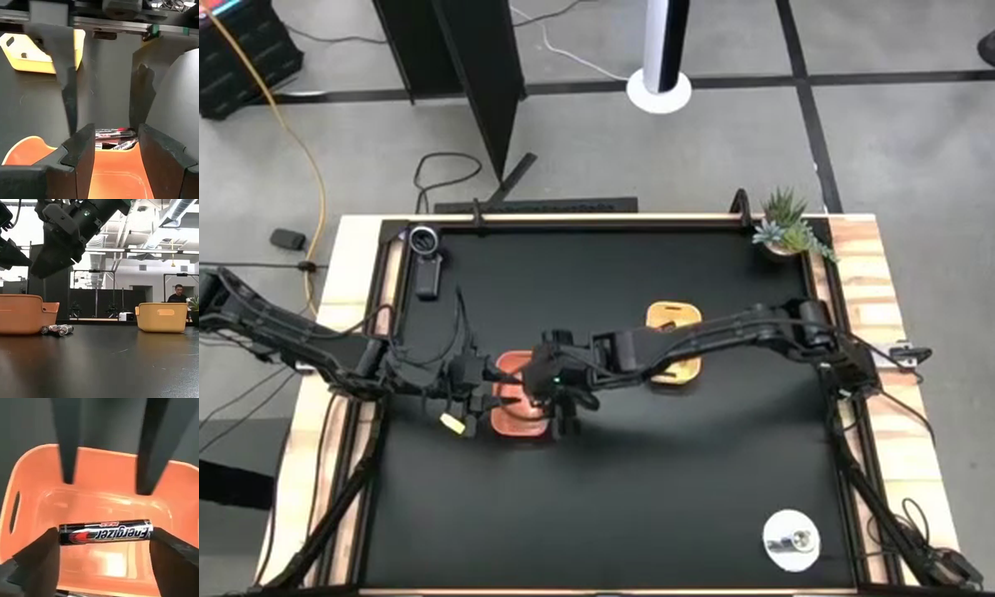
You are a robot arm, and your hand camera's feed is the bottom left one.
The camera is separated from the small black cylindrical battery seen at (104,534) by 11cm.
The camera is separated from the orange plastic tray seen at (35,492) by 21cm.
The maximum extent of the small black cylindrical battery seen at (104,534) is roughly 4cm.
